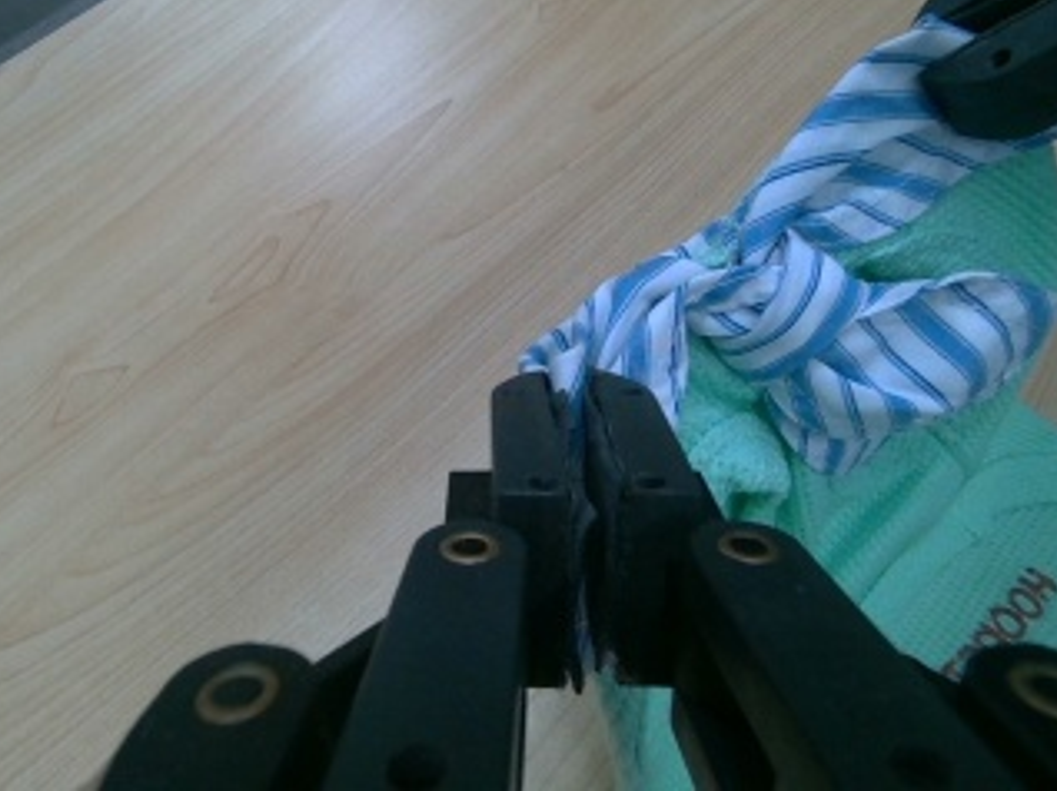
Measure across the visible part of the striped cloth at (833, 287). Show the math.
True span ≈ 4.5 cm
Edges: (752, 193), (944, 415)
Apparent span = sqrt((944 - 752)^2 + (415 - 193)^2) = 294 px
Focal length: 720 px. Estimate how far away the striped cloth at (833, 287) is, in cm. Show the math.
Distance from the camera = focal length * true span / apparent span = 720 * 4.5 / 294 = 11.0 cm
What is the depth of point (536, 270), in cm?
26.4
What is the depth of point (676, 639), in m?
0.076
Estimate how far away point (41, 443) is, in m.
0.243
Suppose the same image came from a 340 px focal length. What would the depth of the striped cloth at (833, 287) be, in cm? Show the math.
Distance from the camera = focal length * true span / apparent span = 340 * 4.5 / 294 = 5.2 cm
